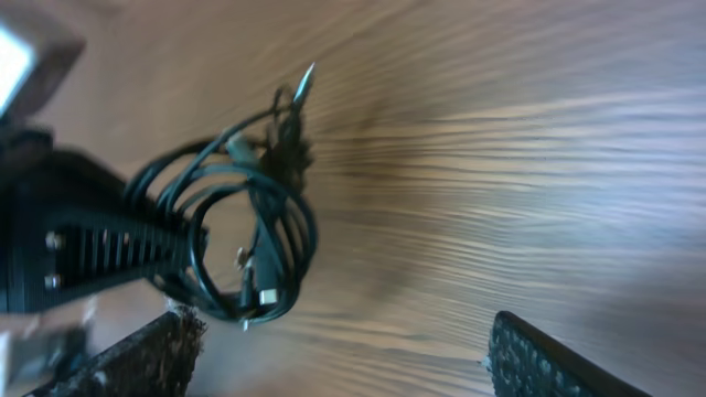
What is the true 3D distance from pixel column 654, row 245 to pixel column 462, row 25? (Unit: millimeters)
185mm

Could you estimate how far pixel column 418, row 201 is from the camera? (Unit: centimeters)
27.7cm

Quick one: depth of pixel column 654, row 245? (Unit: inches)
7.2in

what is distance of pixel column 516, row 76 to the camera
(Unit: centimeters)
23.2cm

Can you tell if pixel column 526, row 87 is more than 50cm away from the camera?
No

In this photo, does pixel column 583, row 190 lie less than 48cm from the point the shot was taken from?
Yes

